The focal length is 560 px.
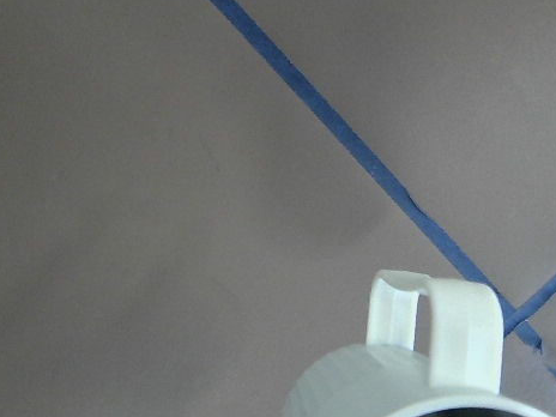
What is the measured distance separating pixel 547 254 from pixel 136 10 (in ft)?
0.931

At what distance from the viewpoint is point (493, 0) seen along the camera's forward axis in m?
0.326

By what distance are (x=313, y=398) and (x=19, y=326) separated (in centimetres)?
21.4

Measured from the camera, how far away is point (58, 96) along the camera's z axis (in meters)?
0.309

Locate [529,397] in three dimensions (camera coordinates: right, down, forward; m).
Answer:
(0.163, 0.123, 0.363)

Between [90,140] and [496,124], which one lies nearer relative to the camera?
[90,140]

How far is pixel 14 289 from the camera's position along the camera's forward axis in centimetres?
31.9

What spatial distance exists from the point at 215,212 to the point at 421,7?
0.165m

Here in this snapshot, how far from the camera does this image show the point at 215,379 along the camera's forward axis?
0.339m

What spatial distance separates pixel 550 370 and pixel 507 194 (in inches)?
4.73

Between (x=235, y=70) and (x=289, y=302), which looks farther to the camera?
(x=289, y=302)

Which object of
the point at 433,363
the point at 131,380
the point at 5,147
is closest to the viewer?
the point at 433,363

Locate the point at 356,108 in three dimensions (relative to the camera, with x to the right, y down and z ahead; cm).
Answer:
(4.5, -5.8, 32.7)

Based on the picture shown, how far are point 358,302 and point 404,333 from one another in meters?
0.127

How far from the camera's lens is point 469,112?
0.334m

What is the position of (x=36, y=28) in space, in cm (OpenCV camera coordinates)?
(-13.2, -9.8, 30.3)

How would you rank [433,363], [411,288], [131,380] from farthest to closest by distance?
[131,380], [411,288], [433,363]

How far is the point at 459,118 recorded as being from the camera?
334 millimetres

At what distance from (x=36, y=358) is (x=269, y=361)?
5.51 inches

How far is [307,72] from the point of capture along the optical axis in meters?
0.321

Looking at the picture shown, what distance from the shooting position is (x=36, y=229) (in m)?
0.316

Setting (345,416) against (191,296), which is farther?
(191,296)

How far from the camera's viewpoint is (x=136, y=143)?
317 millimetres
